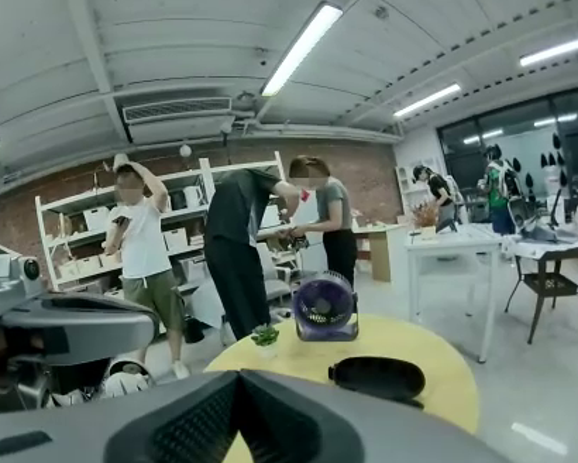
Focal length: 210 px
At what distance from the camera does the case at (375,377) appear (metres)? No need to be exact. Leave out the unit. 0.3
